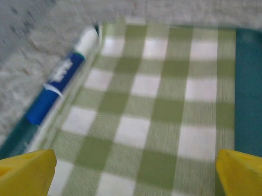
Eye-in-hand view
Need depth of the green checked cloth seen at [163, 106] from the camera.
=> about 0.140 m
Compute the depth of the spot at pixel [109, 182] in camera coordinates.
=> about 0.114 m
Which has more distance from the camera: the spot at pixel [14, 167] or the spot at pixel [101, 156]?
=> the spot at pixel [101, 156]
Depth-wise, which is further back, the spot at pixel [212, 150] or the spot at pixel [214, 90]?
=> the spot at pixel [214, 90]
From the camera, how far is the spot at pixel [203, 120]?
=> about 0.126 m
